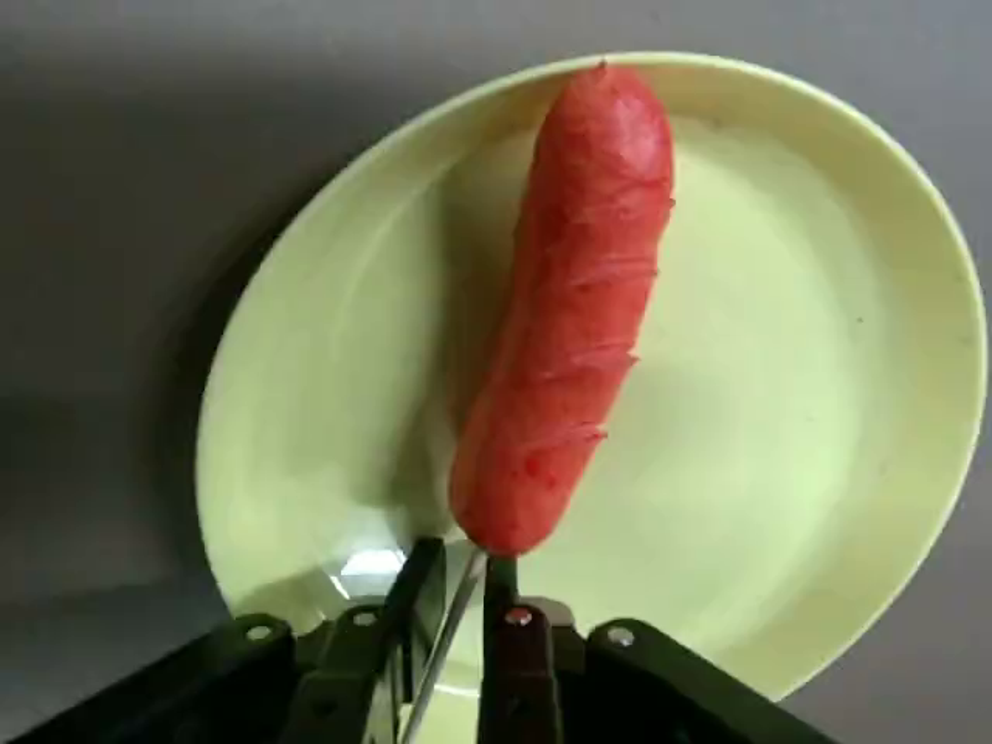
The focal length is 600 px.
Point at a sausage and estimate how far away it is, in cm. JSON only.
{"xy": [597, 197], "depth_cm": 9.5}
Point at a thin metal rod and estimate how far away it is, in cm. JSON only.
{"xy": [450, 628], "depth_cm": 14.4}
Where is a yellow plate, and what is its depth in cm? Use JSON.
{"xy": [766, 495], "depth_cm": 16.5}
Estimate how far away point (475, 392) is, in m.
0.136
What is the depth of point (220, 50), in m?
0.112
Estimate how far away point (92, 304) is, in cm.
12.4
